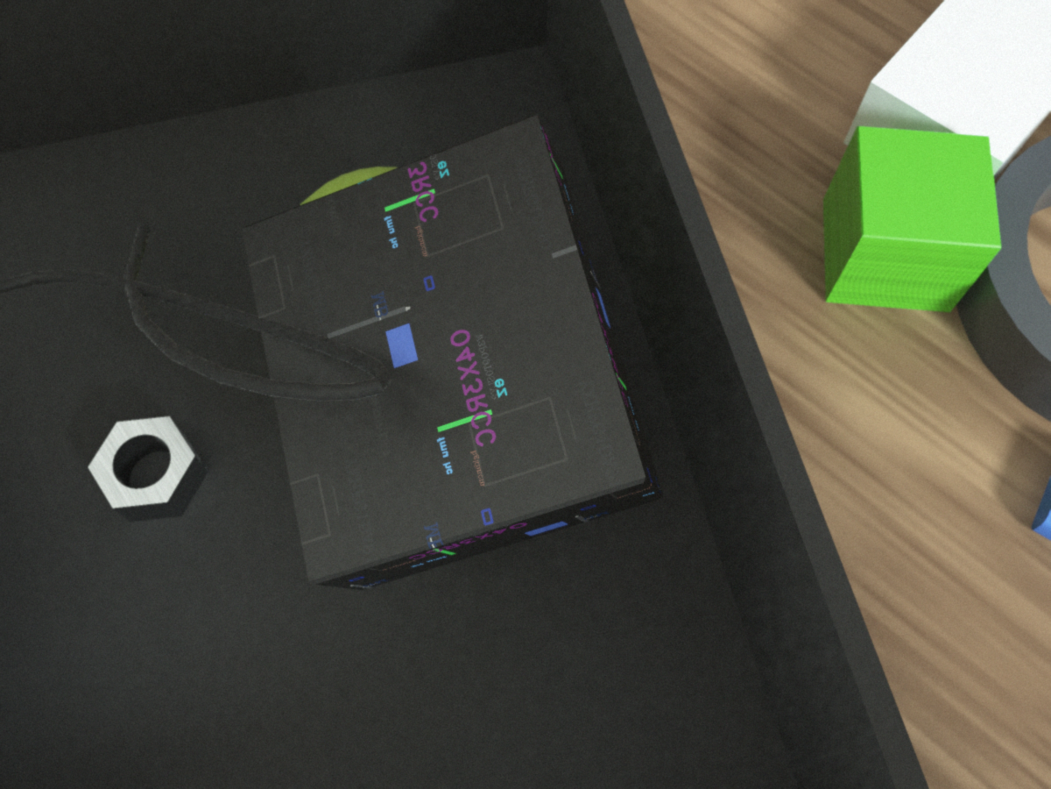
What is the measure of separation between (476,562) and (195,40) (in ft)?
0.611

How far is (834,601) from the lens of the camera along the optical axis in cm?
21.0

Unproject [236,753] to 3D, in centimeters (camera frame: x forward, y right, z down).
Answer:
(26.6, -7.6, 9.4)

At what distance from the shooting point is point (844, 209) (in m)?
0.309

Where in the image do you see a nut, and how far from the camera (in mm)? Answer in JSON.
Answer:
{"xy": [134, 448], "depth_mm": 293}

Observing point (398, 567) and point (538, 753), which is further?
point (538, 753)

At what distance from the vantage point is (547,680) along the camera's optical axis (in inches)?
10.78

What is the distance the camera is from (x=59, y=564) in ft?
0.941

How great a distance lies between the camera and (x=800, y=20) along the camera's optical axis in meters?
0.370

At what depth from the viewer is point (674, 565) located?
0.286 m

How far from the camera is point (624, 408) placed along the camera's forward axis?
0.670 feet

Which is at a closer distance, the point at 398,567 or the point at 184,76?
the point at 398,567

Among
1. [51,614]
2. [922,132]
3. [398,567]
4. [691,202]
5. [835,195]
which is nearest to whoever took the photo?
[398,567]

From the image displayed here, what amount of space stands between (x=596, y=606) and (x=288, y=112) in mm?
198

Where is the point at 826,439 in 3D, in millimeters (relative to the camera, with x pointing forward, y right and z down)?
(305, 90, 14)

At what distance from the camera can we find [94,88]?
328 mm

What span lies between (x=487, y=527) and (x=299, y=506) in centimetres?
4.3

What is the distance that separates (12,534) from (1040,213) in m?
0.336
